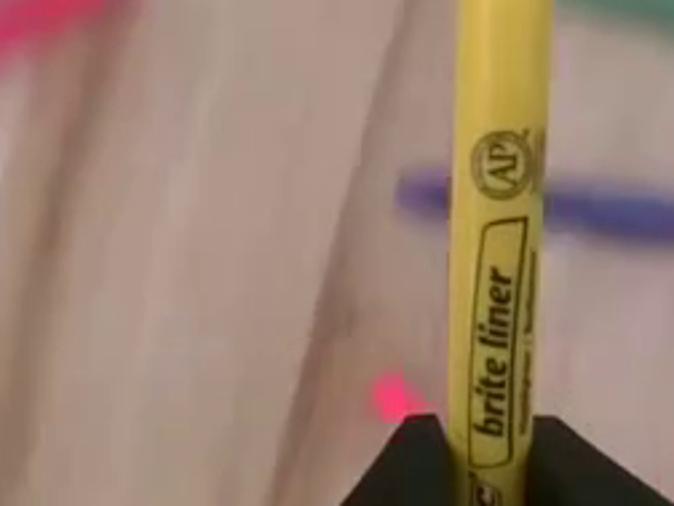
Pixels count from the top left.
- Find which of the spot at pixel (164, 105) and the yellow marker seen at (501, 226) lies farther from the camera. Use a full sentence.
- Measured from the camera, the farther of the spot at pixel (164, 105) and the yellow marker seen at (501, 226) is the spot at pixel (164, 105).
- Estimate the distance from the camera to the spot at pixel (349, 386). Use a full sentence.
- The distance from the camera to the spot at pixel (349, 386) is 24.0 cm.
- The yellow marker seen at (501, 226) is how far from the spot at pixel (290, 62)? Use a full sentence.
- The distance of the spot at pixel (290, 62) from the yellow marker seen at (501, 226) is about 17.5 cm.
